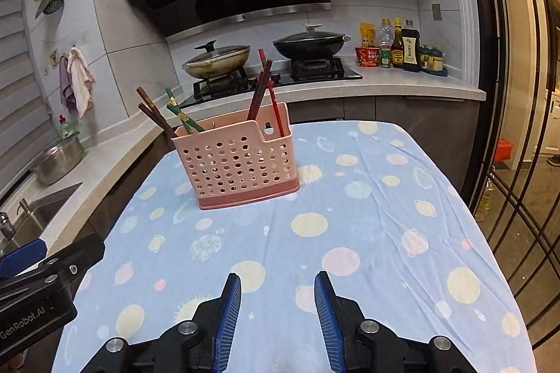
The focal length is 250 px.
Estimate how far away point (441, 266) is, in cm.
26.8
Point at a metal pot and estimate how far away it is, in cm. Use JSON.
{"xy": [214, 63], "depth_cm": 84.3}
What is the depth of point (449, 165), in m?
0.912
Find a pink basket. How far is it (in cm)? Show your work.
Pixel: (234, 164)
Opposite edges: (185, 169), (293, 146)
Span in pixels = sqrt((293 - 185)^2 + (169 - 146)^2) = 110 px
Actual span: about 17.8 cm
Distance from the camera = focal length * actual span / span in pixels = 250 * 17.8 / 110 = 40.5 cm
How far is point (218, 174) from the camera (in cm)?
39.0
